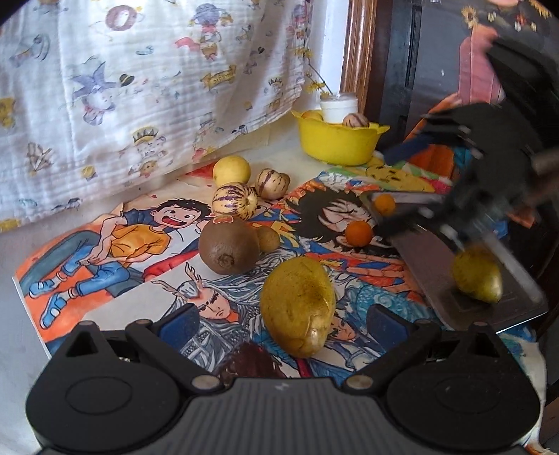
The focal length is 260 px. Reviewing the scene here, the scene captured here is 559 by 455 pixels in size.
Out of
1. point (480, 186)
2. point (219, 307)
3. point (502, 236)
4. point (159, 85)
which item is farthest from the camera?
point (502, 236)

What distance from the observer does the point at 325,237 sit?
315mm

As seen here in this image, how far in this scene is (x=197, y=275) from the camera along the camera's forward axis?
9.27 inches

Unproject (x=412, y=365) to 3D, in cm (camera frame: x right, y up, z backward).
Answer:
(4.0, -4.1, -6.4)

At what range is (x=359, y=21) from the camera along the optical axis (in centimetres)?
51.6

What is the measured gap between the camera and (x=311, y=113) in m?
0.556

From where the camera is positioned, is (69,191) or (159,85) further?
(159,85)

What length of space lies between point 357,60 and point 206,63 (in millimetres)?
472

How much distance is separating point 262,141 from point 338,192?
0.222 m

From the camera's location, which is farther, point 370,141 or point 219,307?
point 370,141

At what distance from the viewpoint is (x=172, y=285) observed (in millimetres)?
217

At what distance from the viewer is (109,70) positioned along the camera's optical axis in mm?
196

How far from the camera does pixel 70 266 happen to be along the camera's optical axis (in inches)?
8.19

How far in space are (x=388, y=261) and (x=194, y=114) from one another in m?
0.311

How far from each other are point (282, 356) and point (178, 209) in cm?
25.1

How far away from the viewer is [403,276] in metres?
0.261

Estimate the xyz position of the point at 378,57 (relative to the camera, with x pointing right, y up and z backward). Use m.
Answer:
(0.318, 0.558, -0.681)

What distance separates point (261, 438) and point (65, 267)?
0.901 ft

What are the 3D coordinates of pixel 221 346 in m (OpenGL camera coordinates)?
(-0.041, -0.083, -0.168)

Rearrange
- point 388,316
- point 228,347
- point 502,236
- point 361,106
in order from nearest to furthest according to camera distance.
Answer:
point 388,316 < point 228,347 < point 502,236 < point 361,106

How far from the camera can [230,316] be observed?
0.197 meters

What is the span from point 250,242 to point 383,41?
2.780 feet

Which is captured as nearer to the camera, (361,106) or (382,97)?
(361,106)
